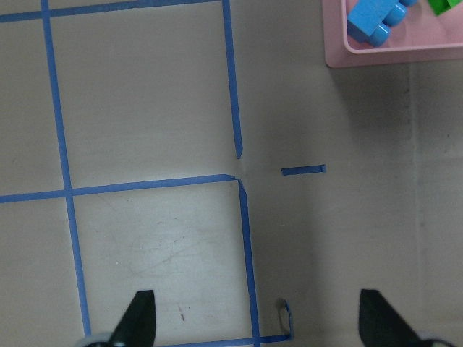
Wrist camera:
Which way is the blue block, left or right of the gripper jaws? Return JSON. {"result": "right"}
Distance from the jaw tips to the blue block along the approach axis in cm? Return JSON. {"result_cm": 28.0}
